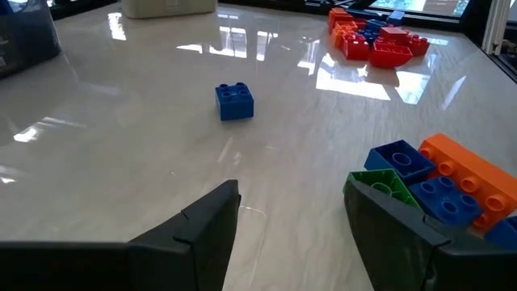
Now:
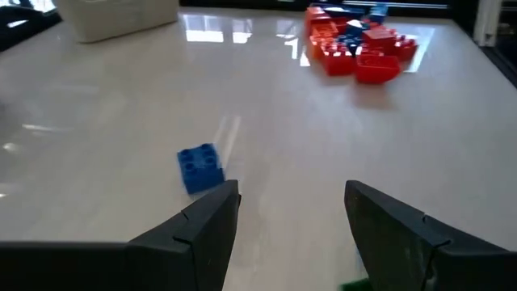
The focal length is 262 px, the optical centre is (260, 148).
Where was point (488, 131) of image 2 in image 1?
[488, 109]
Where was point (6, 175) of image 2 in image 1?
[68, 95]
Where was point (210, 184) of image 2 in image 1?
[242, 115]
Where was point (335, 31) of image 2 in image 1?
[355, 26]
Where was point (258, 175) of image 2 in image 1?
[281, 115]
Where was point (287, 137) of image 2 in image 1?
[307, 95]
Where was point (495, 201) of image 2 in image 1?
[489, 153]
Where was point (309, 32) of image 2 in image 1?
[332, 26]
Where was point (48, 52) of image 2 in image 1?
[102, 22]
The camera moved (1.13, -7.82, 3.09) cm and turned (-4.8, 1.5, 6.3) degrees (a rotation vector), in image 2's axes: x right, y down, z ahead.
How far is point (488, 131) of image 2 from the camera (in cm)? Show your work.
Match in image 1: (488, 109)
Lens distortion: small
With the camera's turn undone = (488, 109) rotated by (4.8, -1.5, -6.3) degrees = (474, 63)
Shift in y = 63 - 131 = -68 px
Pixels from centre = 63 - 148 = -85 px
Depth = (focal length * move down - pixels from centre * move ahead) / shift = (262 * (-7.82) - (-85) * 3.09) / (-68) = (-2048.84 - (-262.65)) / (-68) = -1786.19 / (-68) = 26.3 cm
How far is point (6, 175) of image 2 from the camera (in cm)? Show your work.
Match in image 1: (68, 95)
Lens distortion: small
With the camera's turn undone = (68, 95) rotated by (4.8, -1.5, -6.3) degrees = (48, 93)
Shift in y = 93 - 175 = -82 px
Pixels from centre = 93 - 148 = -55 px
Depth = (focal length * move down - pixels from centre * move ahead) / shift = (262 * (-7.82) - (-55) * 3.09) / (-82) = (-2048.84 - (-169.95)) / (-82) = -1878.89 / (-82) = 22.9 cm
